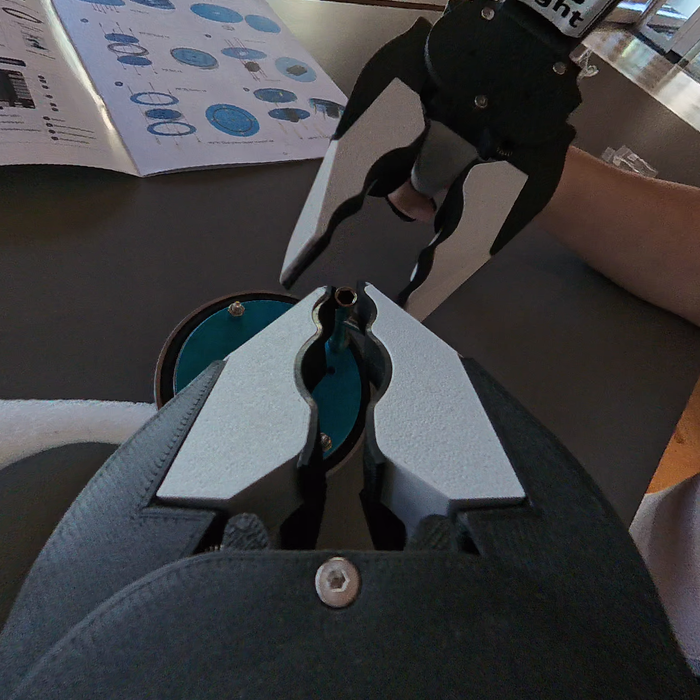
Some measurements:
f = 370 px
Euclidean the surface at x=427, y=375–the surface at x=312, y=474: 4 cm
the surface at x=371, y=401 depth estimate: 18 cm
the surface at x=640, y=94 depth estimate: 70 cm
